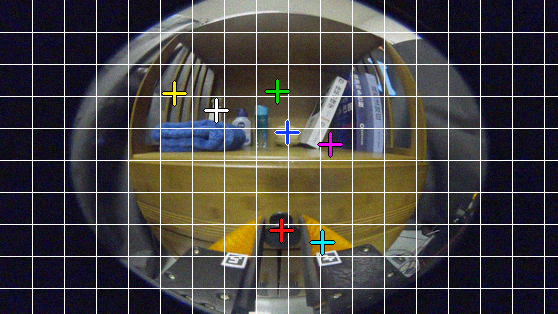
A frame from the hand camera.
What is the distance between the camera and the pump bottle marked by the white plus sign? ~40.6 centimeters
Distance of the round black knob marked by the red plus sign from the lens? ~12.0 centimeters
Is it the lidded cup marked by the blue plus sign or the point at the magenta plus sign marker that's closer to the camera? The lidded cup marked by the blue plus sign
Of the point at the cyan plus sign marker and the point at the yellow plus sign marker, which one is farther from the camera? The point at the yellow plus sign marker
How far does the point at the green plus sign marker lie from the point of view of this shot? ~48.0 centimeters
